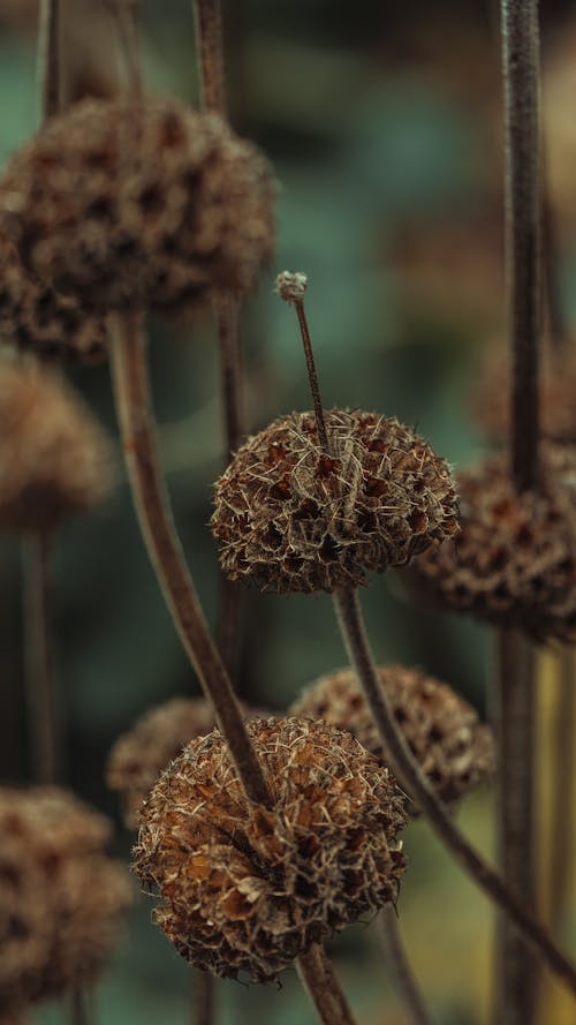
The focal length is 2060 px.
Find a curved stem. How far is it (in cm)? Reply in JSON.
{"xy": [169, 545], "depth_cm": 30.7}
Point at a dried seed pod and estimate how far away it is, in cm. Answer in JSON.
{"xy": [271, 853], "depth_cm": 30.6}
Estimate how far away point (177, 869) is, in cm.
30.7
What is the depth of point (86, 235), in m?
0.29
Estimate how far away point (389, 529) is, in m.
0.31
